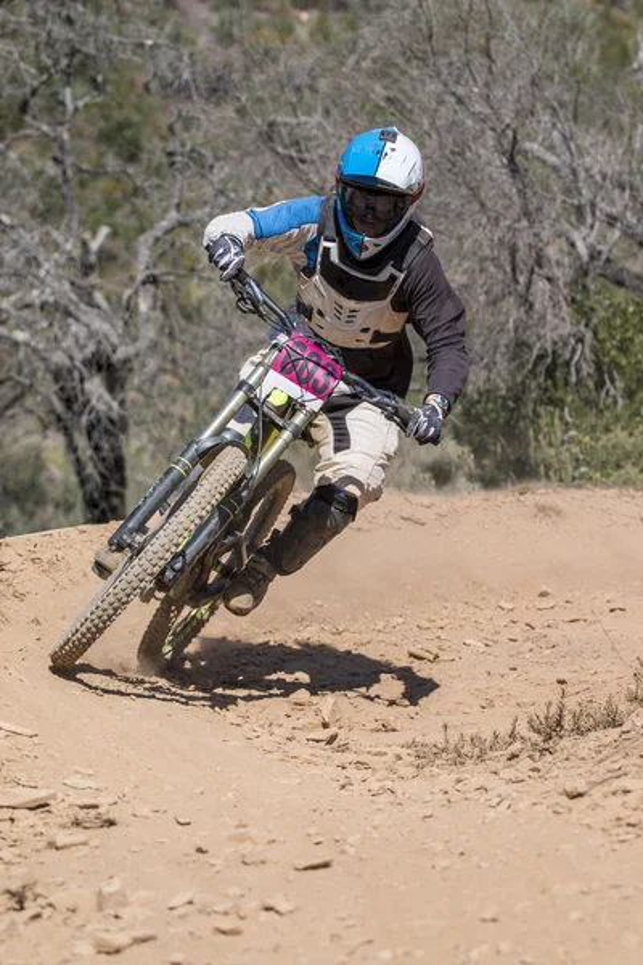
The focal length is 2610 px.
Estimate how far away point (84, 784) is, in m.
8.414
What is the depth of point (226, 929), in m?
6.477
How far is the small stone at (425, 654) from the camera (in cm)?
1438.7
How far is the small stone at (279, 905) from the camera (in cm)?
669.5
